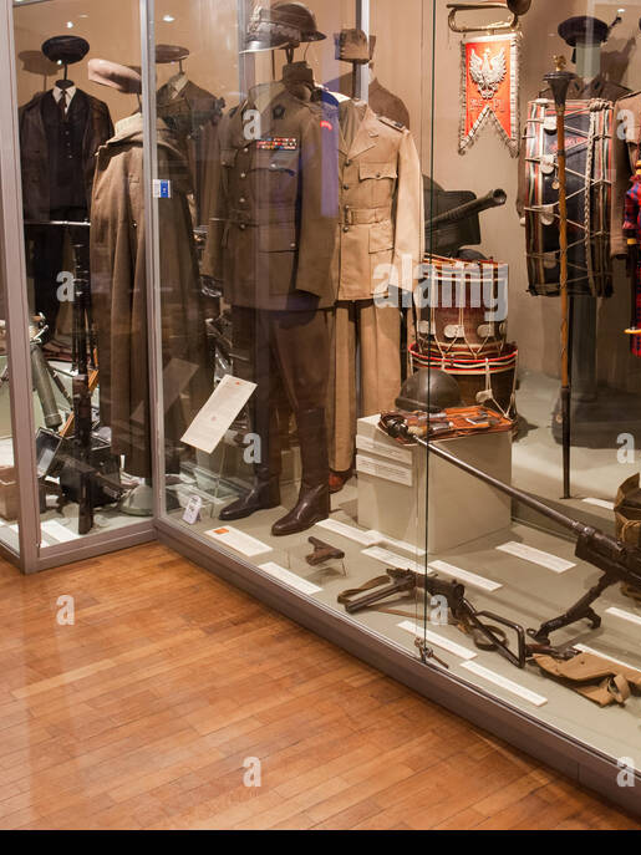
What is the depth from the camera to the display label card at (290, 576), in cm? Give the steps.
Edges: (261, 563), (317, 593)
Physical size across the view: about 21.0 cm
Size in the image = sqrt((317 - 261)^2 + (593 - 563)^2) = 64 px
Focal length: about 1060 px
Distance from the camera = focal length * physical size / size in the image = 1060 * 21.0 / 64 = 347.8 cm
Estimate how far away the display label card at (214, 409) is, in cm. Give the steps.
Edges: (242, 378), (194, 448)
Physical size across the view: about 30.8 cm
Size in the image = sqrt((242 - 194)^2 + (448 - 378)^2) = 85 px
Distance from the camera = focal length * physical size / size in the image = 1060 * 30.8 / 85 = 384.1 cm
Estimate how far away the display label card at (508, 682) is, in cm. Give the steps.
Edges: (463, 662), (545, 704)
Physical size across the view: about 24.4 cm
Size in the image = sqrt((545 - 463)^2 + (704 - 662)^2) = 92 px
Distance from the camera = focal length * physical size / size in the image = 1060 * 24.4 / 92 = 281.1 cm
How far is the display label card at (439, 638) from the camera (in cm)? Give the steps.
Edges: (399, 623), (474, 657)
Physical size across the view: about 23.4 cm
Size in the image = sqrt((474 - 399)^2 + (657 - 623)^2) = 82 px
Distance from the camera = focal length * physical size / size in the image = 1060 * 23.4 / 82 = 302.5 cm
